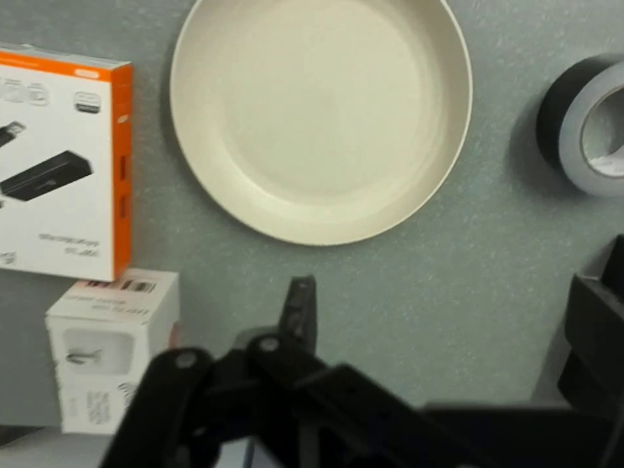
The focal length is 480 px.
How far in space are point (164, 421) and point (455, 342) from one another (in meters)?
0.497

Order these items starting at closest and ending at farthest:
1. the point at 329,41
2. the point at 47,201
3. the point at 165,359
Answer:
the point at 165,359
the point at 329,41
the point at 47,201

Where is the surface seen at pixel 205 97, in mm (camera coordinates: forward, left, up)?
(422, 92, 118)

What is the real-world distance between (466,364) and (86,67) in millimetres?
487

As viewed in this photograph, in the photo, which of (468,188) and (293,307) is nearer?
(293,307)

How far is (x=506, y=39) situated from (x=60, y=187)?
1.338 feet

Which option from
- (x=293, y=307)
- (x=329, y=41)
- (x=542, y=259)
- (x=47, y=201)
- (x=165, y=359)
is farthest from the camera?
(x=542, y=259)

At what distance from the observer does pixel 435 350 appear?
1.788 feet

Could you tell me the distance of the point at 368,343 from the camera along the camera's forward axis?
0.544 metres

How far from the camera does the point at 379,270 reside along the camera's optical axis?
50.5 centimetres

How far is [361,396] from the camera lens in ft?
0.295

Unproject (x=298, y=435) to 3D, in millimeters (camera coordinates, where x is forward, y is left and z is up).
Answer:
(99, 3, -42)

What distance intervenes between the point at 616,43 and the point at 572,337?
14.52 inches

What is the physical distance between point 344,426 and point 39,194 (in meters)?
0.431

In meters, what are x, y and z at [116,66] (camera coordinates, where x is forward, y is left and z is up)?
(0.404, 0.159, 0.137)

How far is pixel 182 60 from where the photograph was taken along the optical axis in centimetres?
39.8

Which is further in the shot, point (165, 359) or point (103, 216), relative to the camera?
point (103, 216)

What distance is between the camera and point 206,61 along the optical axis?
41.1 cm

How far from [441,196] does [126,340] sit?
0.322 m

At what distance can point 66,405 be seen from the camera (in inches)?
18.31

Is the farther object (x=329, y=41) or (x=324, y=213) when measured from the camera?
(x=324, y=213)

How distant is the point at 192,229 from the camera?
1.608 ft

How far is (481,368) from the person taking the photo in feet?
1.821
